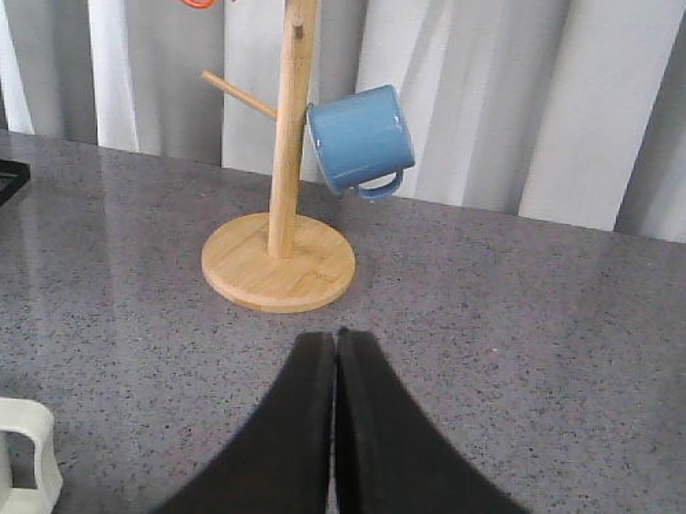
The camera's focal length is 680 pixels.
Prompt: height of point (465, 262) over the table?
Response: 0 millimetres

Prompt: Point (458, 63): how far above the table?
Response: 149 millimetres

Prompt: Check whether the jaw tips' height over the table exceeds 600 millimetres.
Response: no

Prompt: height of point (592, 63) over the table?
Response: 169 millimetres

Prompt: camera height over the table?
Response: 357 millimetres

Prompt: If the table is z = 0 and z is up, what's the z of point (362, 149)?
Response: 134 millimetres

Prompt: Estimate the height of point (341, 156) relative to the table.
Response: 127 millimetres

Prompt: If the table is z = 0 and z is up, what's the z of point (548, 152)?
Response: 74 millimetres

